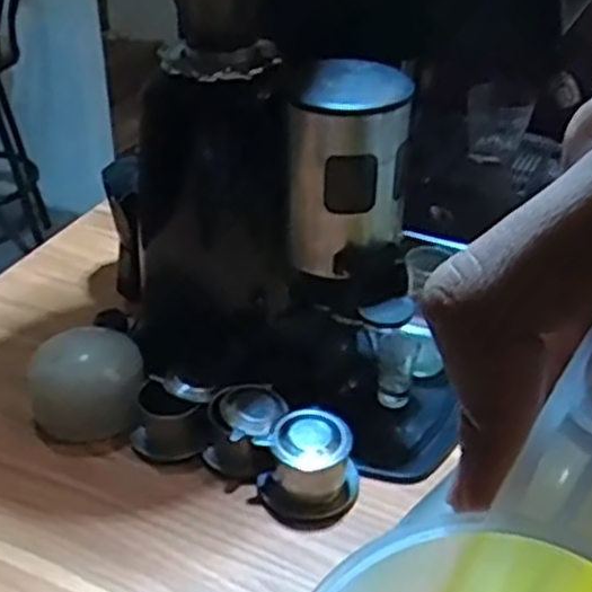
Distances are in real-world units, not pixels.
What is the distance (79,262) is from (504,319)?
3.359ft

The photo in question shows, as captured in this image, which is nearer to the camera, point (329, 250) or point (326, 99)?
point (326, 99)

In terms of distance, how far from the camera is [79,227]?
1174 millimetres

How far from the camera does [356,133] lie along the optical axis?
0.725 meters

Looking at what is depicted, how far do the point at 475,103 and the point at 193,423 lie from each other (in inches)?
19.71

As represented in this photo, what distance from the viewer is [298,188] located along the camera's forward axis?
0.778m

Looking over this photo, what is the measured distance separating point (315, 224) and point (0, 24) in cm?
225.9

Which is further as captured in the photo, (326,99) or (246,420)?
(246,420)

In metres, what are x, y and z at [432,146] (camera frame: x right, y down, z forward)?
(0.167, -0.184, 1.048)

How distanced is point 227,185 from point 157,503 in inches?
12.43

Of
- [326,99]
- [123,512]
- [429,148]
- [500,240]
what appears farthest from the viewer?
[429,148]

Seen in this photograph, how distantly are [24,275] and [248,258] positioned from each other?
1.133ft

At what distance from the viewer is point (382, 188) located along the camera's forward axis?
0.765 m

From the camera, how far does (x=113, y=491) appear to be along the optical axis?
0.798m

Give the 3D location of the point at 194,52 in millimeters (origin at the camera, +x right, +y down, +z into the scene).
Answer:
(-92, -221, 774)

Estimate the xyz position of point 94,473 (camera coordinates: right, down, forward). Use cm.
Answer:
(-19.1, 16.7, 81.8)

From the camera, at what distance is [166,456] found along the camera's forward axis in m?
0.832

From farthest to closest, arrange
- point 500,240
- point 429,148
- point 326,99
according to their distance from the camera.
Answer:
1. point 429,148
2. point 326,99
3. point 500,240

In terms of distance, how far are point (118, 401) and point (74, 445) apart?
0.204 ft

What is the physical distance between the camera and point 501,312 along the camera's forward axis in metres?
0.141

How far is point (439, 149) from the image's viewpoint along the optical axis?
105.4 centimetres

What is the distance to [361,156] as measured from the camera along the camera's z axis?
736mm

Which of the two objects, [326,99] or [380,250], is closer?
[326,99]
